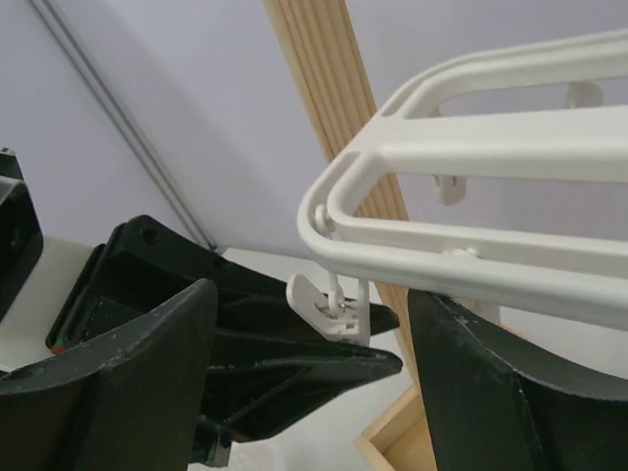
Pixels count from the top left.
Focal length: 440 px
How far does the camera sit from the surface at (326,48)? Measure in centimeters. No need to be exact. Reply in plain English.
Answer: The distance from the camera to the surface at (326,48) is 27 centimeters.
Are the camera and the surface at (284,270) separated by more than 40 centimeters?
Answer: Yes.
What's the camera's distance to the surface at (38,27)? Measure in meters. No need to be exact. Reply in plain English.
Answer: The surface at (38,27) has a depth from the camera of 0.74 meters.
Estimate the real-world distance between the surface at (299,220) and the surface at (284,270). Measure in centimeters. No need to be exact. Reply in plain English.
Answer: The segment joining the surface at (299,220) and the surface at (284,270) has a length of 72 centimeters.
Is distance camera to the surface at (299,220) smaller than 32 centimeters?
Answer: Yes.
